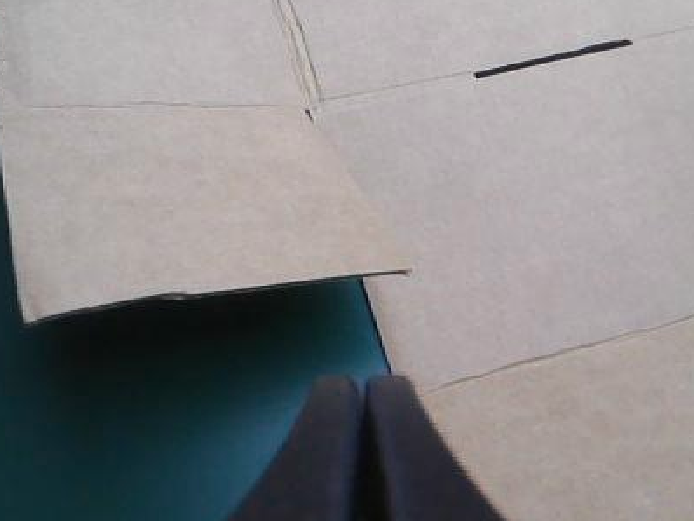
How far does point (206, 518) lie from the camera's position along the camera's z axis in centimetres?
22.2

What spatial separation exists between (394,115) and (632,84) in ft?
0.26

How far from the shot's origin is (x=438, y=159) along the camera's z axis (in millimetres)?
269

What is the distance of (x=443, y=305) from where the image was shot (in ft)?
0.81

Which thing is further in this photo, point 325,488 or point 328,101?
point 328,101

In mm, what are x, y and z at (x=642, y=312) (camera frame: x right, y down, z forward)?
(84, 15, 247)

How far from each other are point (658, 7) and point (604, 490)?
169 mm

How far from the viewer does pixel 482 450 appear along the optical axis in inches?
9.02

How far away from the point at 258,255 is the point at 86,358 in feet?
0.20

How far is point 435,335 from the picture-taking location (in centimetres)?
24.3

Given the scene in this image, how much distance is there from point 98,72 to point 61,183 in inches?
2.53

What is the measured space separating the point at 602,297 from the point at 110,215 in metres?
0.14

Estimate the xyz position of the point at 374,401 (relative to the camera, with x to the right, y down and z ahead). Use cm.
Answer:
(0.3, 1.7, 10.7)

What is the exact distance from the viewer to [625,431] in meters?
0.23

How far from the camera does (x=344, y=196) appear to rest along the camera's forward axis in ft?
0.83

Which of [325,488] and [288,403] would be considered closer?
[325,488]

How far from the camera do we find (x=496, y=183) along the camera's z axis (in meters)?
0.27

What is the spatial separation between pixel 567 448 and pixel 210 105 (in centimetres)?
15.1

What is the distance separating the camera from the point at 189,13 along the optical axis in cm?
29.4

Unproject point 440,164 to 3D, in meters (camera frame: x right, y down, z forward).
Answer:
(0.029, -0.030, 0.268)

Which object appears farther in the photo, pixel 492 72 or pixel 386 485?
pixel 492 72
